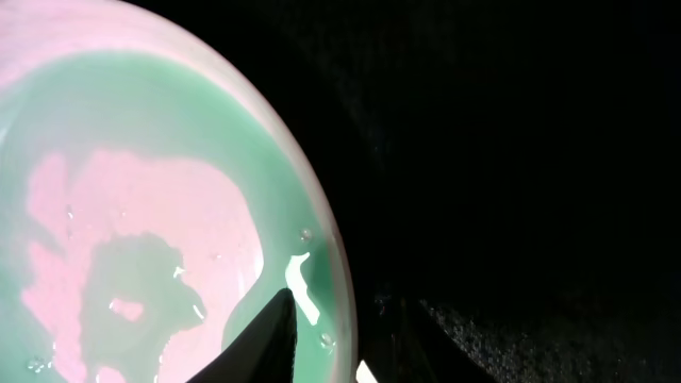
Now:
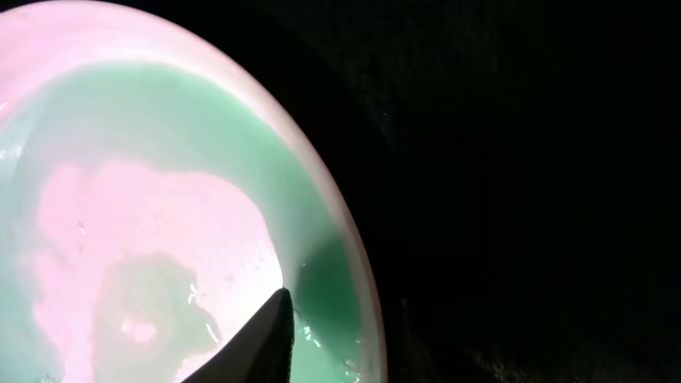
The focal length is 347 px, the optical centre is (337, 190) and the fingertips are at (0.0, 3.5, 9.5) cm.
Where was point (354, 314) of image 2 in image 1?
[328, 288]
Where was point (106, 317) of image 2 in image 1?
[94, 296]
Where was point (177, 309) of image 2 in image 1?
[163, 286]
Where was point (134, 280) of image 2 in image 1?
[121, 259]
